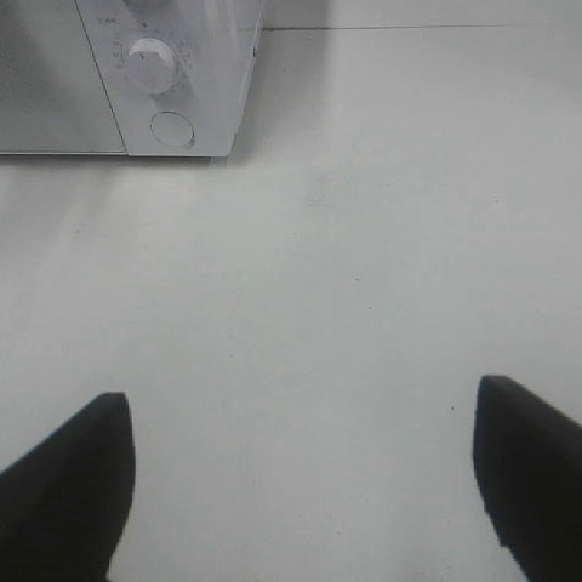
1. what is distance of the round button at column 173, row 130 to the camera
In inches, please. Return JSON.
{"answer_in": 20.1}
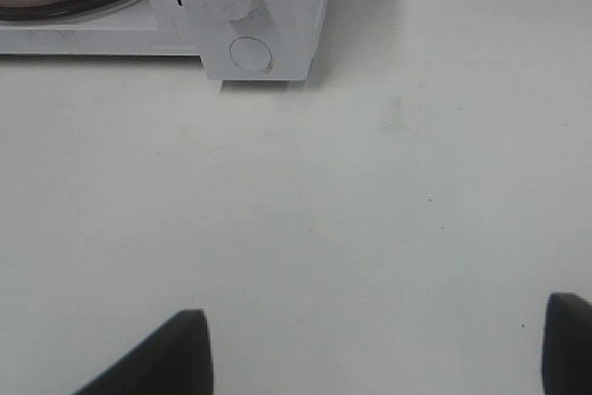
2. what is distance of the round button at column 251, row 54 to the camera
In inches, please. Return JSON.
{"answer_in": 20.1}
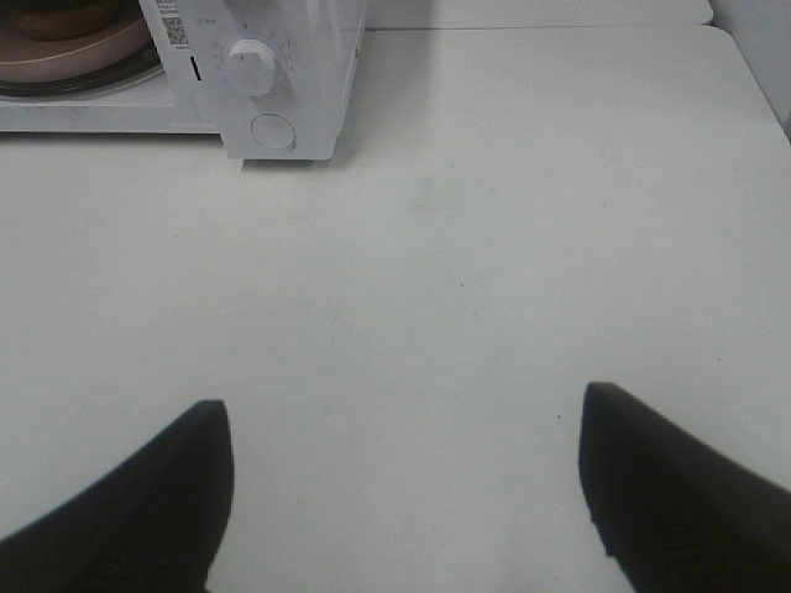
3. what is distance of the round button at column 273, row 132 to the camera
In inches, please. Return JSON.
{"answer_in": 20.1}
